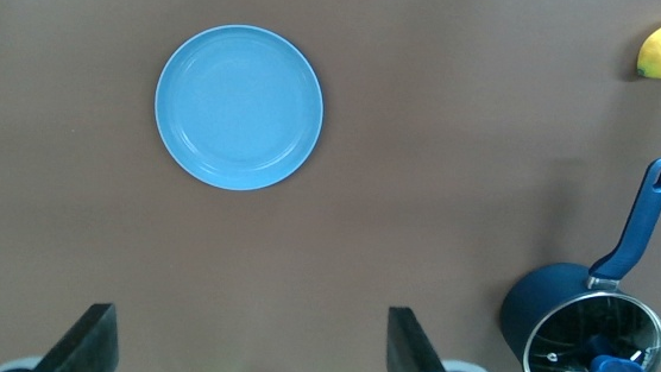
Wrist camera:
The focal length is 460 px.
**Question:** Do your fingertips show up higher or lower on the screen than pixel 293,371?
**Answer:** In the 2D image, the fingertips appear higher than pixel 293,371.

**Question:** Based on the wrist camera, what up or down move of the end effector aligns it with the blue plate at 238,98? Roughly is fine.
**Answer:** Just 3 in up.

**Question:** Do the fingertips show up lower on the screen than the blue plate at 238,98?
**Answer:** Yep.

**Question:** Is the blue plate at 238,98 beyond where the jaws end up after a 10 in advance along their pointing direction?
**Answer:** Yep

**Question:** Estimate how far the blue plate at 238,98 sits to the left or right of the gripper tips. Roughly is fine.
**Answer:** 2 in to the left, roughly.

